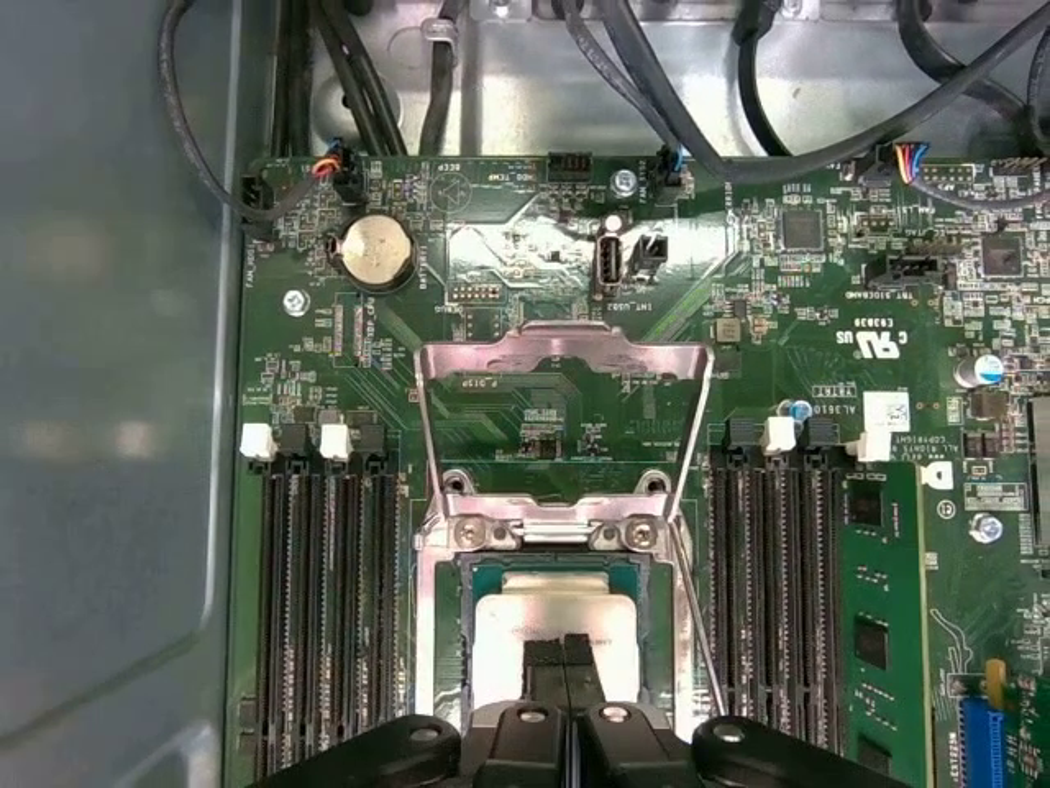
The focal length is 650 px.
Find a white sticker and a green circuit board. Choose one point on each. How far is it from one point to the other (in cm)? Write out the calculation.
White sticker: pixel (888, 409), depth ~ 18.4 cm
Green circuit board: pixel (763, 274), depth ~ 18.7 cm
Difference in the image plane ~ 5.2 cm
Depth difference = 18.7 - 18.4 = 0.3 cm
Total distance = sqrt(difference in the image plane**2 + depth difference**2) = sqrt(5.2**2 + 0.3**2) = 5.2 cm
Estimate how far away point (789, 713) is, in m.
0.173
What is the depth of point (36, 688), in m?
0.113
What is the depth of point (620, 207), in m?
0.189
